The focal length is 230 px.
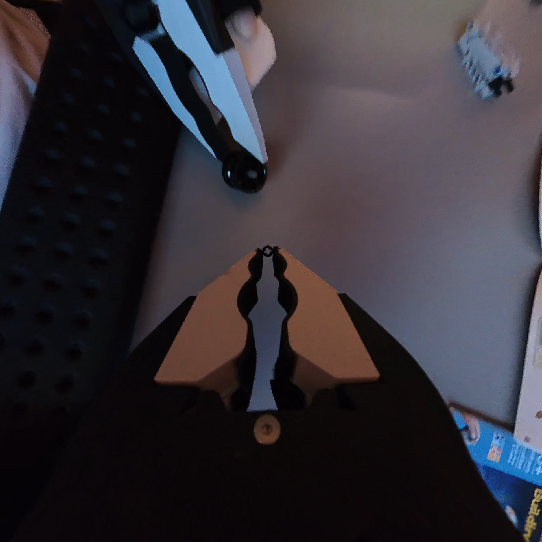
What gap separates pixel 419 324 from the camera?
21.4 centimetres

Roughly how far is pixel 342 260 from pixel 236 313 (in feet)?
0.487

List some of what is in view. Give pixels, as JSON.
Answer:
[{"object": "tiny black bushing", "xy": [267, 251]}]

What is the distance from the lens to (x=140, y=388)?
6.2cm

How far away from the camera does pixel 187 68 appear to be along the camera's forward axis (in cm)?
16.3

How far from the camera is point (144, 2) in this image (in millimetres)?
135

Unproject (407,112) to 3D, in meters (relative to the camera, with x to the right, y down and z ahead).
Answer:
(0.137, -0.159, 0.229)

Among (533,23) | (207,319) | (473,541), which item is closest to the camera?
(473,541)

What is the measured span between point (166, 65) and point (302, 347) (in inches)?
7.65

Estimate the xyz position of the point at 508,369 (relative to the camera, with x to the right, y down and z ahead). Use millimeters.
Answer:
(233, 96, 223)

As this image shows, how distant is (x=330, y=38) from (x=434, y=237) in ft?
0.722

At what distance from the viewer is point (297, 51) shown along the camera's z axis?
218 millimetres

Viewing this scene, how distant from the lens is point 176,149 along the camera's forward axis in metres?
0.196

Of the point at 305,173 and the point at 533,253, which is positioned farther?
the point at 533,253

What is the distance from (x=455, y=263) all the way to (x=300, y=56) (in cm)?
25.1

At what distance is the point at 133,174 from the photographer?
170mm

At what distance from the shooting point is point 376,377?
64mm

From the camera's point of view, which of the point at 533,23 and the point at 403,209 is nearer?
the point at 403,209
